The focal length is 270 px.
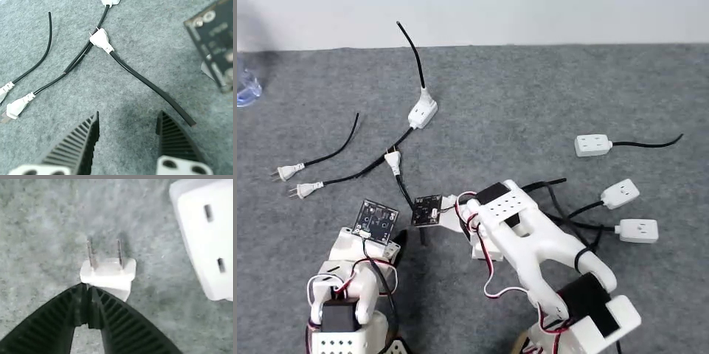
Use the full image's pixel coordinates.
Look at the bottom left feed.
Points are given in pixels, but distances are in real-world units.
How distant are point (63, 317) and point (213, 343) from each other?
8.5 centimetres

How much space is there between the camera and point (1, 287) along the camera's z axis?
130 millimetres

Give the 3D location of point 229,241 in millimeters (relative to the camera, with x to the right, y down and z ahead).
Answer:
(41, -9, 97)

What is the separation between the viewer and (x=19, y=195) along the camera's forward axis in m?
0.107

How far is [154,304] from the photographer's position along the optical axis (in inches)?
5.28

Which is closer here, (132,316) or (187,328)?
(132,316)

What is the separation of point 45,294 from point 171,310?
2.47 inches

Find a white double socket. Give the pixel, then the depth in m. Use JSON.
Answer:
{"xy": [226, 228], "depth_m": 0.095}

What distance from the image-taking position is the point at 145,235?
0.115 metres

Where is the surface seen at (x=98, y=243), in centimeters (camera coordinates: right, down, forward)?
(-0.8, -1.0, 11.7)

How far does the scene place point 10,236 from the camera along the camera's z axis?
0.382ft

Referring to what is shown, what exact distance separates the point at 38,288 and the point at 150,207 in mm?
66

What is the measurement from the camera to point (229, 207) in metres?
0.091

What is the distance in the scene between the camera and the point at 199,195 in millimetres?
90

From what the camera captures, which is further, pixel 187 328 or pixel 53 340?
pixel 187 328

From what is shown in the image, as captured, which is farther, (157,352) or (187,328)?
(187,328)

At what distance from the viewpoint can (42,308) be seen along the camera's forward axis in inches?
4.24

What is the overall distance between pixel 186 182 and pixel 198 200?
0.011m
